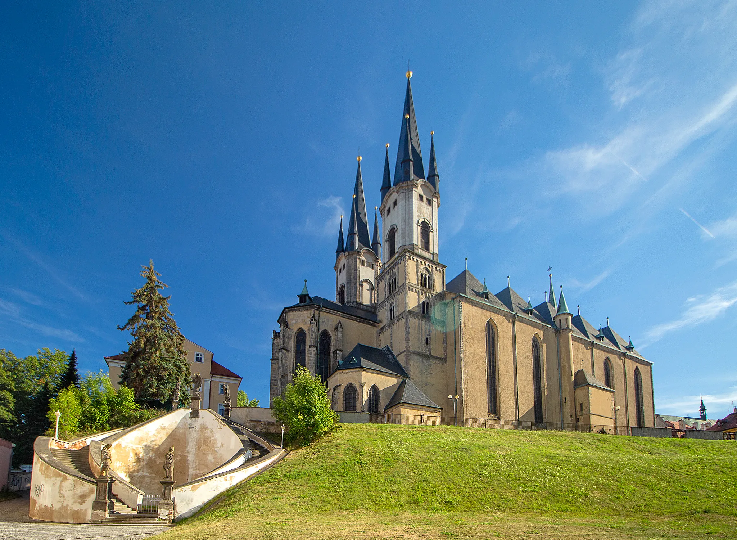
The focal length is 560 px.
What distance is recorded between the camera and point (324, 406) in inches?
1236

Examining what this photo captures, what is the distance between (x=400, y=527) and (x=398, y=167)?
136 feet

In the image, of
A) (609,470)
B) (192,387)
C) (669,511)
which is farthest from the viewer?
(192,387)

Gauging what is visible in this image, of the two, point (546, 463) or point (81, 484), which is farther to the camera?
point (546, 463)

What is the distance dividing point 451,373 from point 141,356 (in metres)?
23.4

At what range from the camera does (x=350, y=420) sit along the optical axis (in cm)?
3644

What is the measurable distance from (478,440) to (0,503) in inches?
986

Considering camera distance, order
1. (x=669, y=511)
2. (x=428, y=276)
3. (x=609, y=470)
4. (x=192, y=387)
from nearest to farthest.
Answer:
(x=669, y=511)
(x=609, y=470)
(x=192, y=387)
(x=428, y=276)

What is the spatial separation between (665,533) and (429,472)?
34.4ft

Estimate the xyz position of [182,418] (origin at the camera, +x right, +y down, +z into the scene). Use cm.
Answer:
(-1017, 812, 3055)

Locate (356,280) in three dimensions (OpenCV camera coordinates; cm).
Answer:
(-128, 109, 5922)

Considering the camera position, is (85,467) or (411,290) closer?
(85,467)

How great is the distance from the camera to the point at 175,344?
38.3 meters

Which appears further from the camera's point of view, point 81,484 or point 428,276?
point 428,276

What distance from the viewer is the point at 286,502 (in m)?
21.1

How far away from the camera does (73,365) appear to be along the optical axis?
42.8 meters

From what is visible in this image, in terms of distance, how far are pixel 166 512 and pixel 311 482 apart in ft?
18.9

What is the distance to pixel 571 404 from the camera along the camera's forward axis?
50.8m

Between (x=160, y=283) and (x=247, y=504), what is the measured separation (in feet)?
71.9

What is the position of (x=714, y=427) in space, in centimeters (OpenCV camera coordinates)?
(4235, 1925, 6825)

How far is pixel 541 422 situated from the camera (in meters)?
48.4

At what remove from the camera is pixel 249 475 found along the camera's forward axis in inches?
981

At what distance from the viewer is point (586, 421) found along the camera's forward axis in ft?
161
